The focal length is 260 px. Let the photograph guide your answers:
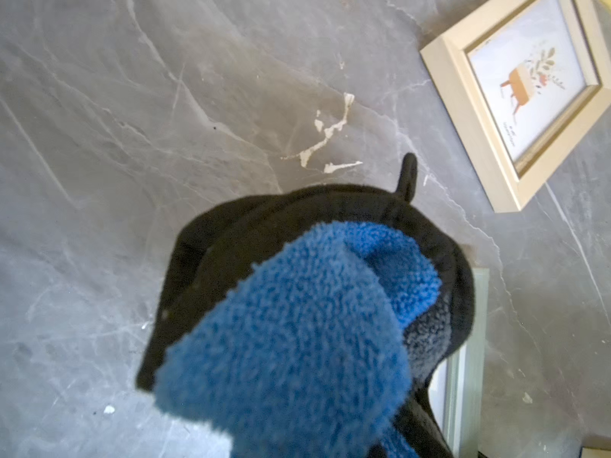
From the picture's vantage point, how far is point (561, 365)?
25.9 centimetres

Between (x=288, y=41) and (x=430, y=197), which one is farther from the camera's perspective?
(x=430, y=197)

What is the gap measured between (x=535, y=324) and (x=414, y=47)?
0.262 metres

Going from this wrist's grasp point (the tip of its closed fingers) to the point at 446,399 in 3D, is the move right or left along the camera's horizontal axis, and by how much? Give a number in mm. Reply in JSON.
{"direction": "right", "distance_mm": 114}

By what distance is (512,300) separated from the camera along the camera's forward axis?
232mm

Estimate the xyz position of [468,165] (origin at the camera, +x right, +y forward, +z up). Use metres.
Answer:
(0.137, 0.210, 0.050)

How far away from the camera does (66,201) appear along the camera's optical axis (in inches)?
5.10

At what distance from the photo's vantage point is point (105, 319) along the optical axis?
137 mm

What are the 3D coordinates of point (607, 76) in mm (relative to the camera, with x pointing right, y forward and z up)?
(316, 256, 149)

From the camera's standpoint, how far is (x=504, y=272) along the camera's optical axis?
8.97 inches

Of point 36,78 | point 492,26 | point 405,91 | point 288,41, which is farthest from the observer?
point 492,26

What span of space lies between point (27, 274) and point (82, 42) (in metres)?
0.110

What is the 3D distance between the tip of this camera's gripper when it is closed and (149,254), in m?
0.104

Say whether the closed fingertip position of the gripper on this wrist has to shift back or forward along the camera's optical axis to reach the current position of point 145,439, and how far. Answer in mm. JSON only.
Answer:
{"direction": "forward", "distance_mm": 48}

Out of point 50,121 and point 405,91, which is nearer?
point 50,121

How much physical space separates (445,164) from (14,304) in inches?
10.80

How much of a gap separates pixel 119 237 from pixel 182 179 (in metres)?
0.042

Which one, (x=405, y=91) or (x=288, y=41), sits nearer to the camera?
(x=288, y=41)

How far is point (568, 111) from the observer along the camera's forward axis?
0.799 ft

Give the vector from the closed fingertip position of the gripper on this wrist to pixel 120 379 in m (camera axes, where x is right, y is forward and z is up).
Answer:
(-0.100, 0.043, -0.026)

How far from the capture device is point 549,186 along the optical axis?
0.806 ft

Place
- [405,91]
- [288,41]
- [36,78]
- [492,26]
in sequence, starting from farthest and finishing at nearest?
[492,26], [405,91], [288,41], [36,78]

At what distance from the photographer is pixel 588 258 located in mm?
269

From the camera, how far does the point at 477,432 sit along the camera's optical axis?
0.224 metres

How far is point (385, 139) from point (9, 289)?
22.4 centimetres

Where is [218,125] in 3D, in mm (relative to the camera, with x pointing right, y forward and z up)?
(-51, 149, 57)

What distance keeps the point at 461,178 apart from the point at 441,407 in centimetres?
17.6
